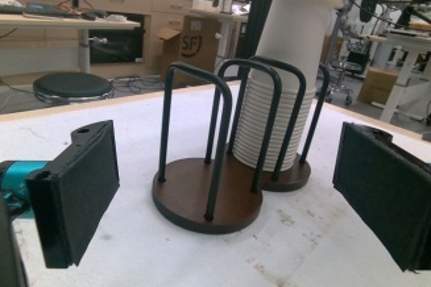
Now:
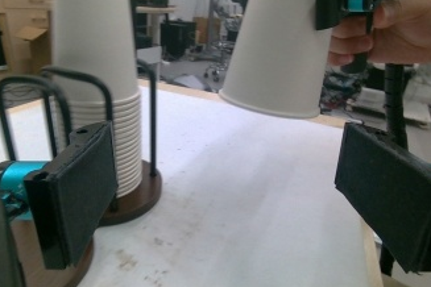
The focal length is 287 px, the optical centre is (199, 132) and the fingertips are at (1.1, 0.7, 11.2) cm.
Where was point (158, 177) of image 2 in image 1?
[307, 165]
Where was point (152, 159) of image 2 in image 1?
[305, 149]
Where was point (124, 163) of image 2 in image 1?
[289, 144]
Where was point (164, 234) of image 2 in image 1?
[314, 210]
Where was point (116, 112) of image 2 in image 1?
[303, 100]
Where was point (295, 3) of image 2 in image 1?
out of view
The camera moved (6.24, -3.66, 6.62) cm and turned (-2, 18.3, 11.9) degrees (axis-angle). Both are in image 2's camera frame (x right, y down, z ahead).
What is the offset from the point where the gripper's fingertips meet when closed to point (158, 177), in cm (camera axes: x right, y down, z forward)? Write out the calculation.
Match in image 1: (307, 165)
Lens distortion: small
Without the rotation = (307, 165) rotated by (2, -18.3, -11.9) degrees = (214, 141)
Disparity in x = 214 - 158 = 56 px
Pixels from centre = 214 - 199 = 15 px
Depth = (focal length · move right - pixels from centre · move ahead) / disparity = (287 · 6.24 - 15 · 6.62) / 56 = (1790.88 - 99.3) / 56 = 1691.58 / 56 = 30.2 cm
Right of the camera = (x - centre x) · depth / focal length = (158 - 199) · 30.2 / 287 = -4.3 cm
Down from the camera = (y - centre y) · depth / focal length = (177 - 132) · 30.2 / 287 = 4.7 cm
From the fingertips = (right, down, depth) - fingertips = (-4.3, 4.7, 30.2) - (1.1, 0.7, 11.2) = (-5.4, 4.0, 19.0) cm
Between the fingers? no
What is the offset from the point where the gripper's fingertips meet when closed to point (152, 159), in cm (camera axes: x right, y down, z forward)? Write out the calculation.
Match in image 1: (305, 149)
Lens distortion: small
Without the rotation = (305, 149) rotated by (2, -18.3, -11.9) degrees = (210, 127)
Disparity in x = 210 - 152 = 58 px
Pixels from centre = 210 - 199 = 11 px
Depth = (focal length · move right - pixels from centre · move ahead) / disparity = (287 · 6.24 - 11 · 6.62) / 58 = (1790.88 - 72.82) / 58 = 1718.06 / 58 = 29.6 cm
Right of the camera = (x - centre x) · depth / focal length = (152 - 199) · 29.6 / 287 = -4.8 cm
Down from the camera = (y - centre y) · depth / focal length = (159 - 132) · 29.6 / 287 = 2.8 cm
From the fingertips = (right, down, depth) - fingertips = (-4.8, 2.8, 29.6) - (1.1, 0.7, 11.2) = (-5.9, 2.1, 18.4) cm
Between the fingers? no
